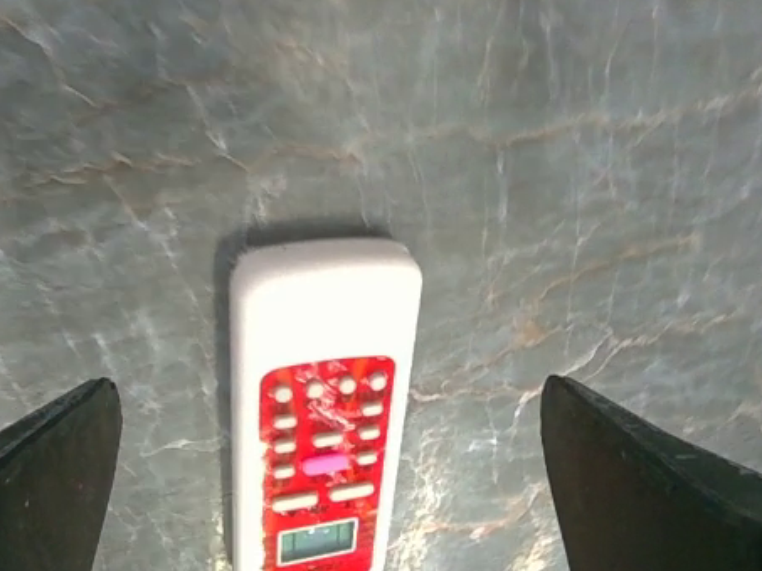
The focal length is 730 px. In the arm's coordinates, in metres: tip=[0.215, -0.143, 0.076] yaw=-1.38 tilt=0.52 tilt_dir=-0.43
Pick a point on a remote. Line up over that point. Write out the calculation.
Remote: at (323, 297)
Spot straight below the gripper: (269, 294)
Offset right in the image ≈ 0.015 m
Offset up in the image ≈ -0.004 m
Image right, in the arm's axes = (cos(yaw), sin(yaw)) = (cos(-1.38), sin(-1.38)) = (0.190, -0.982)
Image up, in the arm's axes = (-sin(yaw), cos(yaw)) = (0.982, 0.190)
Move = offset right * image right + offset up * image up = 0.015 * (0.190, -0.982) + (-0.004) * (0.982, 0.190) = (-0.001, -0.015) m
Target = tip + move = (0.215, -0.143) + (-0.001, -0.015) = (0.214, -0.158) m
Length of the move = sqrt((-0.001)^2 + (-0.015)^2) = 0.015 m
Lined up before the move (within 0.02 m)? 0.015 < 0.02, so yes
